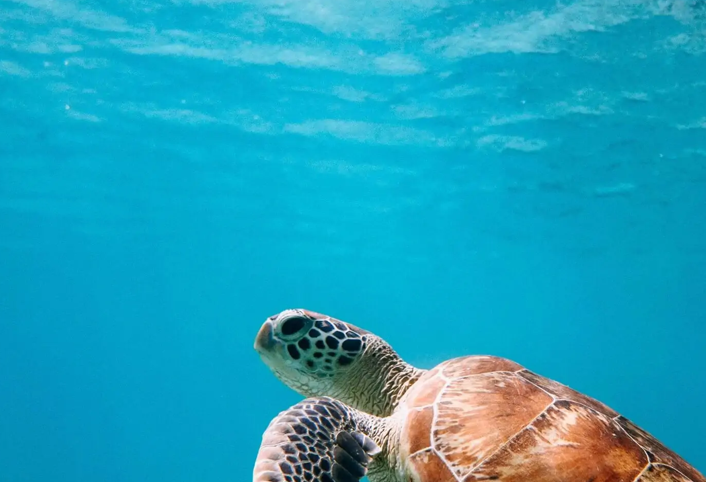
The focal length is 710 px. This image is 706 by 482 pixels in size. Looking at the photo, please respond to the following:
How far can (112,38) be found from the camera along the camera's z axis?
18.1 meters

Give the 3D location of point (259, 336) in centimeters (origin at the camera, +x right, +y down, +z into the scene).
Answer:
(-53, 59, 443)

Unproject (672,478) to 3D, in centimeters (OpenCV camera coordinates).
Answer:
(142, 106, 287)

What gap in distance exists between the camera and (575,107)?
1745cm

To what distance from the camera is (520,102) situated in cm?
1782

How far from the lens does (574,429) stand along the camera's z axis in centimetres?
310

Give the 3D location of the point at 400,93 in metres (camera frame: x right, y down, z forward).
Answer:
(1.39, -3.80, 18.65)

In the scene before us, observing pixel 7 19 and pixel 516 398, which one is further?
pixel 7 19

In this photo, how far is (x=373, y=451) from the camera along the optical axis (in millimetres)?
3513

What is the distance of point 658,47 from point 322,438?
13.5 metres

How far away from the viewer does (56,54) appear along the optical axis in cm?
1931

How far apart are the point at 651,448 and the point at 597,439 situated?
0.40 meters

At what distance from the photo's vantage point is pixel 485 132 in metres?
20.1

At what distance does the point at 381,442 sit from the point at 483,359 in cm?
75

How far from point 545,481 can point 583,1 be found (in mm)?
12209

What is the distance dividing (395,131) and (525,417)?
1844 cm

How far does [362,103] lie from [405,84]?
1.90 m

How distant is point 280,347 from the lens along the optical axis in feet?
14.4

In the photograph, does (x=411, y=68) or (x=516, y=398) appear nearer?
(x=516, y=398)

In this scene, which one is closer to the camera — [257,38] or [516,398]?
[516,398]

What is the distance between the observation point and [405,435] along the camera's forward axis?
3.52 meters
